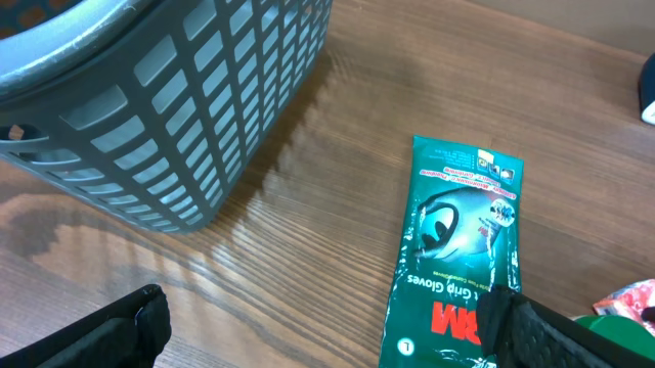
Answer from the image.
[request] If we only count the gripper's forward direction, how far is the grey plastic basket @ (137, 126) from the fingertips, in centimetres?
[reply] around 9.6 centimeters
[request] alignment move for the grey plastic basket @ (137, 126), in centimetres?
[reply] 9.8 centimeters to the left / 2.4 centimeters up
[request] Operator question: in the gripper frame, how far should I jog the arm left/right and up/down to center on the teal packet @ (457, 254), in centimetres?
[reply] 14.0 centimeters to the right / 15.1 centimeters down
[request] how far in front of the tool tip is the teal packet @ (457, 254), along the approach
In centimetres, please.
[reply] around 21.6 centimeters
